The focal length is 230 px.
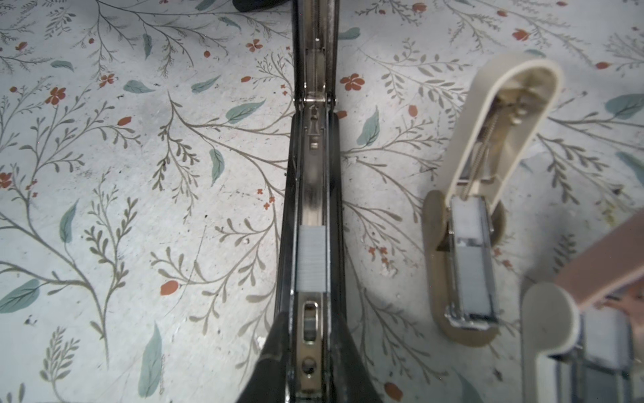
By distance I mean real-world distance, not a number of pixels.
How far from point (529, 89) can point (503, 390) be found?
0.380 ft

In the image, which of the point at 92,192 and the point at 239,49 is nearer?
the point at 92,192

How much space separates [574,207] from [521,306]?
62mm

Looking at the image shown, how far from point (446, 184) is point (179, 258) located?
149mm

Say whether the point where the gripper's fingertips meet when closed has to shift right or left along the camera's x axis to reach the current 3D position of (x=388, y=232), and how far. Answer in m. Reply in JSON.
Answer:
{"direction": "right", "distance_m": 0.046}

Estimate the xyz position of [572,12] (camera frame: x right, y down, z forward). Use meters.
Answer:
(0.198, -0.129, 0.170)

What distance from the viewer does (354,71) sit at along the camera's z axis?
172 mm

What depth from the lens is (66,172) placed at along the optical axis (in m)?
0.167

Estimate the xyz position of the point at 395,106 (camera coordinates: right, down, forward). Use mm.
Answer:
(60, -58, 157)

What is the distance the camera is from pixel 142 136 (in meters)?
0.171

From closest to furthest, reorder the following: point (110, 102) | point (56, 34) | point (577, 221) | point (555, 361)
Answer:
point (555, 361), point (577, 221), point (110, 102), point (56, 34)

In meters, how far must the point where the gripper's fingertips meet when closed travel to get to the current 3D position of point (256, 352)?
0.040

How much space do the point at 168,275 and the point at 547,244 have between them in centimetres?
20.8

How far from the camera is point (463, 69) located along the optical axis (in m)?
0.163

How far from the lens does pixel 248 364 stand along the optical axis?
112mm

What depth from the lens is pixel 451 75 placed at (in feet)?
0.531

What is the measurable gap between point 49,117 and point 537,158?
36.2cm

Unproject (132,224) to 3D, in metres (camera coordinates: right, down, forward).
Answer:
(-0.114, 0.018, 0.146)

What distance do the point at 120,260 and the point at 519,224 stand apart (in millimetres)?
231

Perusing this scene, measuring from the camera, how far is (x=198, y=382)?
112mm

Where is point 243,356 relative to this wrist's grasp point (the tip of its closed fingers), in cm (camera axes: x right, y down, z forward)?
(-3.2, 2.5, 1.9)

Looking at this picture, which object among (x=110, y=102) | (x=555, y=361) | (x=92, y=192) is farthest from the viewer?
(x=110, y=102)

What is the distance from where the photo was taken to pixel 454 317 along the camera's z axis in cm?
10.0

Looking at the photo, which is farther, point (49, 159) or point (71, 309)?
point (49, 159)

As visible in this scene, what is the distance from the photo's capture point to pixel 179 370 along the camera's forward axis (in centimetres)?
11.5

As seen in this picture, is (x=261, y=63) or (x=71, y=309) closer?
(x=71, y=309)

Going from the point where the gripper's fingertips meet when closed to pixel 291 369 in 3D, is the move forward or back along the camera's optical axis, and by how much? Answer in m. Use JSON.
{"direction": "back", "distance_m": 0.028}
